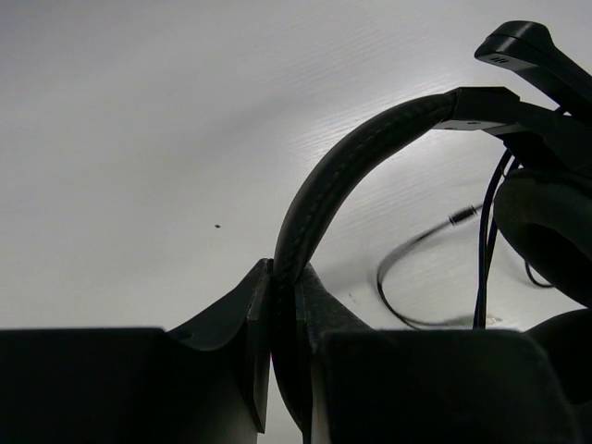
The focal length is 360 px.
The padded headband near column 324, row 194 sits 11.9 centimeters from the camera.
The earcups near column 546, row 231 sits 14.3 centimeters from the camera.
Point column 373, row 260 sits 34.1 centimeters from the camera.
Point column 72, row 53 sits 36.5 centimeters from the camera.
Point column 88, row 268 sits 34.8 centimeters from the camera.
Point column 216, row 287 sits 34.3 centimeters from the camera.
